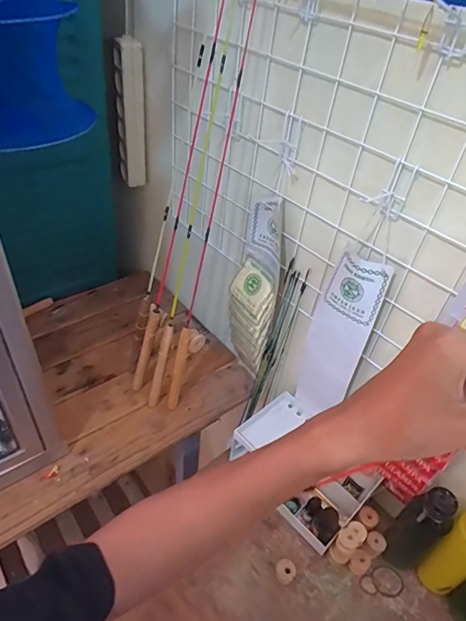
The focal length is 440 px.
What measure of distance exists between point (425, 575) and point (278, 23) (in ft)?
2.801

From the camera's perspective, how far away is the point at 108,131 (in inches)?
33.96

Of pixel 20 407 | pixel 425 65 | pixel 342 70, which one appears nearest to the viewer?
pixel 425 65

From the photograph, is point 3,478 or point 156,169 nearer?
point 3,478

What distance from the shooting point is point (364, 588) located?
69.0cm

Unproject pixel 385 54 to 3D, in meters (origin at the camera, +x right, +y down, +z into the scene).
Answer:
(0.170, -0.286, 0.486)

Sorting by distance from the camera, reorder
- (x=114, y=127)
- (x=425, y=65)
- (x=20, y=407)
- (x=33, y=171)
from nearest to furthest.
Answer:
(x=425, y=65) < (x=20, y=407) < (x=33, y=171) < (x=114, y=127)

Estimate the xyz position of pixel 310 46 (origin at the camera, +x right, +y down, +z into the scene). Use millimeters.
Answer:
(99, -335, 553)

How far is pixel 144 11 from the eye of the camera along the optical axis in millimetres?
801

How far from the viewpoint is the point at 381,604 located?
0.677 m

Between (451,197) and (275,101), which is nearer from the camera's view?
(451,197)

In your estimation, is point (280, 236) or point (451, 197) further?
point (280, 236)

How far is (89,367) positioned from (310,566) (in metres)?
0.534

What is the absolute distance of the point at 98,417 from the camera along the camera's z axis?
2.574ft

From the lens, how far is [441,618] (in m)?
0.671

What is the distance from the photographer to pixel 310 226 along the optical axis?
0.667 m

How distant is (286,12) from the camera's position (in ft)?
1.837

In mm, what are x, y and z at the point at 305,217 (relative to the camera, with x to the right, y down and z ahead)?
(111, -143, 668)

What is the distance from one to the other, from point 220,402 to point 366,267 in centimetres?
40.5

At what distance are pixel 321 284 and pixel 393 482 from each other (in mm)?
348

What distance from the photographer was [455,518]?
63.3 cm

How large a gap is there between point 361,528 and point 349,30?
2.361 feet

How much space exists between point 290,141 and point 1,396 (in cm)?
52.9
